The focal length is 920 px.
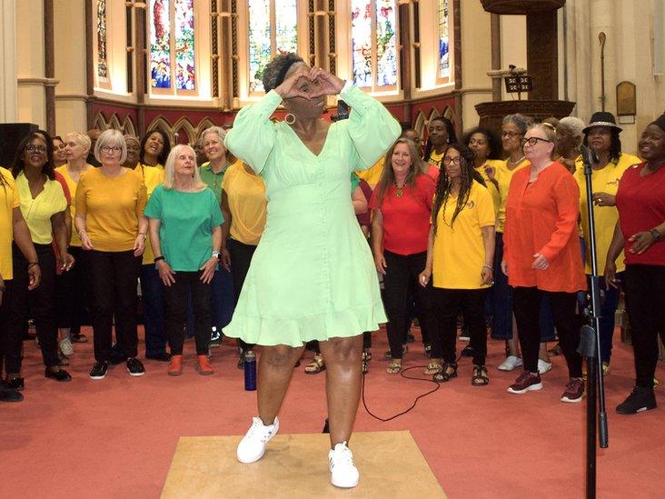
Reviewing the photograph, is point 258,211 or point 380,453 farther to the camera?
point 258,211

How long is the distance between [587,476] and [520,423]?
1.70 meters

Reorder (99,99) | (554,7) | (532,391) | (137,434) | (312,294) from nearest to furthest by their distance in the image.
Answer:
(312,294) < (137,434) < (532,391) < (554,7) < (99,99)

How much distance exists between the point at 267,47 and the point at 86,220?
51.8 feet

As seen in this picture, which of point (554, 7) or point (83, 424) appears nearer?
point (83, 424)

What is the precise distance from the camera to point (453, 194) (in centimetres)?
562

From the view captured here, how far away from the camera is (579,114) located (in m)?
9.56

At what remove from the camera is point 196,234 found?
5935 millimetres

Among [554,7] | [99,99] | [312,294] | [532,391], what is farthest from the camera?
[99,99]

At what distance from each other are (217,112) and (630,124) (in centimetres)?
1275

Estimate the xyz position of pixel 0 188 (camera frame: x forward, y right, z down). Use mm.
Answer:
(4943, -1802, -331)

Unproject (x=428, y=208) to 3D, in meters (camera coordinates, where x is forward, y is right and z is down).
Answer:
(5.82, 0.60, -0.26)

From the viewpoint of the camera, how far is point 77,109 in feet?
54.5

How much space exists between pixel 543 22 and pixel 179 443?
7379 mm

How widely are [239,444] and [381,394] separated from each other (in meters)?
1.89

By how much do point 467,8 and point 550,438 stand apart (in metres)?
13.9

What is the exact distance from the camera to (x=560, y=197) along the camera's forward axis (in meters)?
5.01

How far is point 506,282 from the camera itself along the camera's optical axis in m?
6.37

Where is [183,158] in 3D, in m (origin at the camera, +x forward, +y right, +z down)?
(5.80, -0.94, -0.57)

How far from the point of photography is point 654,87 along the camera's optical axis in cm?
903

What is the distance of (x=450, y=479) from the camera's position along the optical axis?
3.74 metres

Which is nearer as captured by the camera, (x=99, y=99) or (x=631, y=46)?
(x=631, y=46)

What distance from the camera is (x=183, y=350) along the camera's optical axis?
647 centimetres
